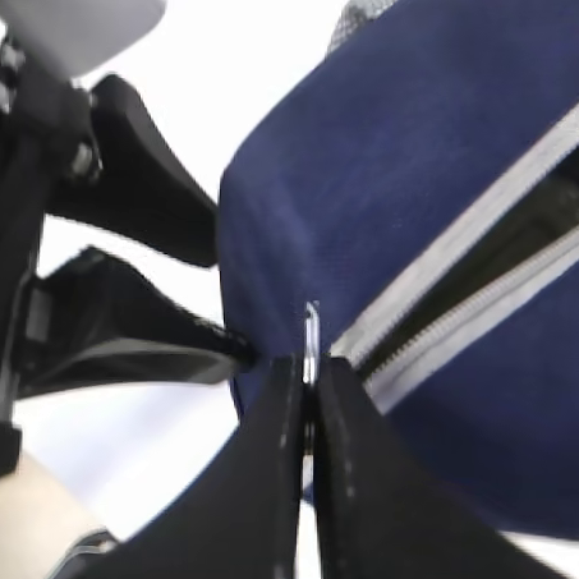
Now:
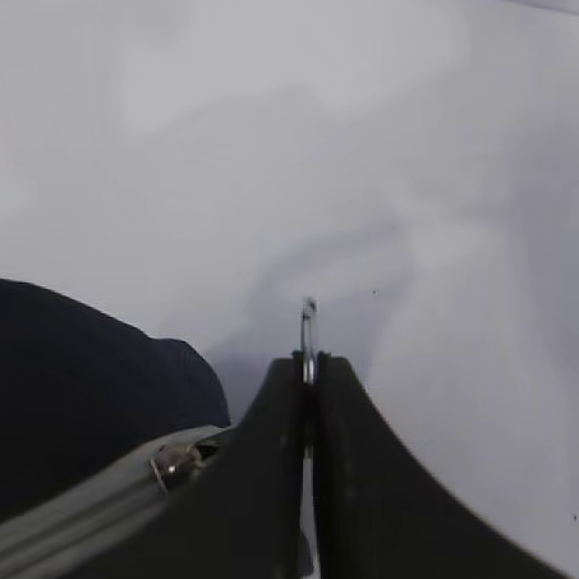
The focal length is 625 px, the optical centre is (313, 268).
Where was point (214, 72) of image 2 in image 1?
out of view
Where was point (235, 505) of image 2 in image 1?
on the gripper
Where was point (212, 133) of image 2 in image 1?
out of view
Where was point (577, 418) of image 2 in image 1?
out of view
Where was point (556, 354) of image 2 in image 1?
out of view
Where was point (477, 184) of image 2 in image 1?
out of view
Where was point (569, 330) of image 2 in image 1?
out of view
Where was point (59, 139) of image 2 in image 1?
out of view
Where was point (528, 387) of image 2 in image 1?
out of view
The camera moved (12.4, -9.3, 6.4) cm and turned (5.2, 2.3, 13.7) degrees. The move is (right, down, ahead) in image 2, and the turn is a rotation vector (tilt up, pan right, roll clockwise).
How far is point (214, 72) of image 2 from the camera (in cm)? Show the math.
In image 1: out of view, so can't triangulate
Depth ≈ 40.4 cm
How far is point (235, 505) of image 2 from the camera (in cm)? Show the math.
In image 1: it moves with the camera, so can't triangulate
Depth ≈ 7.2 cm
